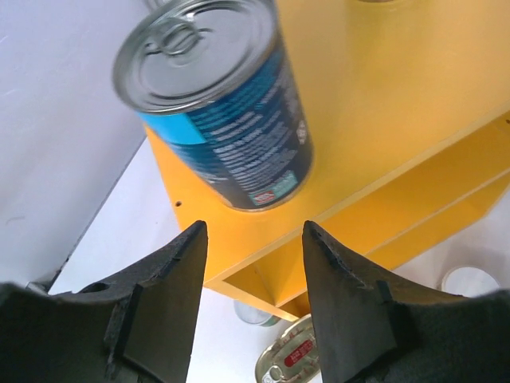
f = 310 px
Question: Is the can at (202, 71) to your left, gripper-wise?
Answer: yes

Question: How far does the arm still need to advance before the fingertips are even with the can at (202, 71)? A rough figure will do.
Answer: 2 in

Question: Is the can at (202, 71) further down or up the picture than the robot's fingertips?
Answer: up

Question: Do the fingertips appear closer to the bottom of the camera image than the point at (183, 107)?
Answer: yes

